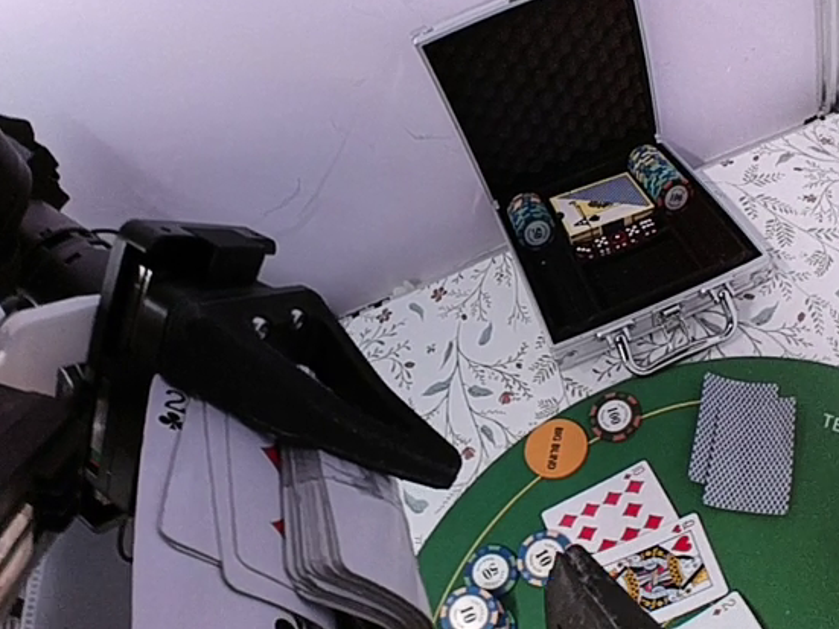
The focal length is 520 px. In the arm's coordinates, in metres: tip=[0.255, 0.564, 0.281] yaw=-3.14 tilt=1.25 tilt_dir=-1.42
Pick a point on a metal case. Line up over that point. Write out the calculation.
Metal case: pixel (670, 305)
Spot straight below the gripper: (417, 575)
Offset right in the image ≈ 0.119 m
Offset up in the image ≈ 0.235 m
Image right, in the arm's axes = (cos(yaw), sin(yaw)) = (cos(-3.14), sin(-3.14)) = (-1.000, -0.002)
Image up, in the arm's axes = (-sin(yaw), cos(yaw)) = (0.002, -1.000)
Move = offset right × image right + offset up × image up = 0.119 × (-1.000, -0.002) + 0.235 × (0.002, -1.000) = (-0.119, -0.235) m
Target = tip + move = (0.255, 0.564) + (-0.119, -0.235) = (0.136, 0.329) m
Distance to move = √((-0.119)² + (-0.235)²) = 0.263 m
Lined up before the move (within 0.02 m)? 0.263 ≥ 0.02, so no
